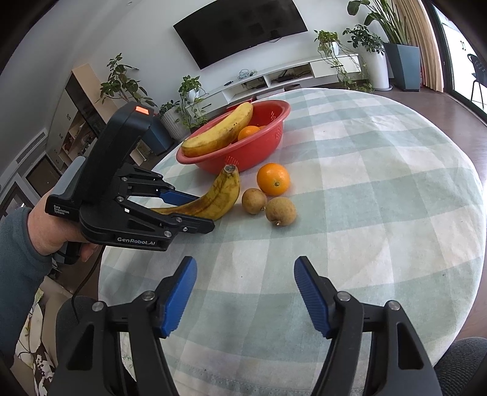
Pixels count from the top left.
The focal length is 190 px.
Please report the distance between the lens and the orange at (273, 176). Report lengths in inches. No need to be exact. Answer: ~7 inches.
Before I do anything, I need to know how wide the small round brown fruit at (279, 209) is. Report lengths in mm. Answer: ~28 millimetres.
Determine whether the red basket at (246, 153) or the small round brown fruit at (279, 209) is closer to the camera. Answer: The small round brown fruit.
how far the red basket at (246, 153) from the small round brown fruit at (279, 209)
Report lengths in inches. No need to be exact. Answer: ~4 inches.
